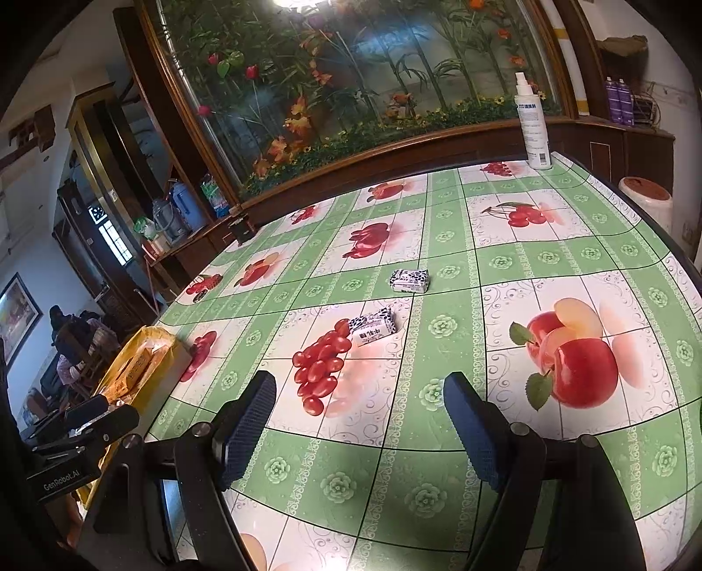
The scene depth at point [142, 421] is 225mm.
From where the picture was taken, point [348, 406] is about 178mm away.
The scene depth at point [349, 438] is 159mm.
Along the camera's viewing axis, point [217, 196] is 1360mm out.
The distance from point [217, 196] to point [387, 114] is 1053mm.
